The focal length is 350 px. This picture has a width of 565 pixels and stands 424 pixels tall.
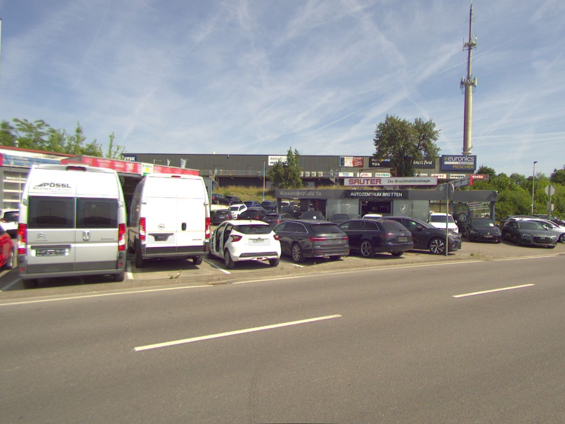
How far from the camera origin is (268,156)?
250 feet

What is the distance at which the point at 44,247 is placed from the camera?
25.0 ft

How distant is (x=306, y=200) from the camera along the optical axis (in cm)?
2980

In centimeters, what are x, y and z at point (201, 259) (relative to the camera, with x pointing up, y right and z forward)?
(-157, -278, 1210)

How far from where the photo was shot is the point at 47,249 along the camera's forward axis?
7620 mm

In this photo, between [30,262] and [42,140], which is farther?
[42,140]

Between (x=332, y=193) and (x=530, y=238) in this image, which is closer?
(x=530, y=238)

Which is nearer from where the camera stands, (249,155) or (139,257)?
(139,257)

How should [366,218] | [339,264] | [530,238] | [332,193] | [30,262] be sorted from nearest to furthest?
1. [30,262]
2. [339,264]
3. [366,218]
4. [530,238]
5. [332,193]

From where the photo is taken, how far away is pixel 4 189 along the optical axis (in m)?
26.6

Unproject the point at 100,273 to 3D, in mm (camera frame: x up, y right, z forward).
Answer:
(-1558, -4807, 9425)

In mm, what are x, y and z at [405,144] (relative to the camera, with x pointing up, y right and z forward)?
(9826, 18534, 51669)

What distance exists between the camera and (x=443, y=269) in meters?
10.1

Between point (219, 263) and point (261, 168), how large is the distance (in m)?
66.2

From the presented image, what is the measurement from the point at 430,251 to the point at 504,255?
3.10 meters

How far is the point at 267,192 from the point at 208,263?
183ft

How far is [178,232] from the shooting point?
10429 millimetres

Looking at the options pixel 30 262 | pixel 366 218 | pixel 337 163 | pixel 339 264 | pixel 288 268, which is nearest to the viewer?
pixel 30 262

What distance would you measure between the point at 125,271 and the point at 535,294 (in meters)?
10.0

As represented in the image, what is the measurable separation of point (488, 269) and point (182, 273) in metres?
8.93

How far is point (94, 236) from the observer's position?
7.99m

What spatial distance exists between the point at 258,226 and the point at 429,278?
17.8ft

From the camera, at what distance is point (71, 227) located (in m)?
7.80
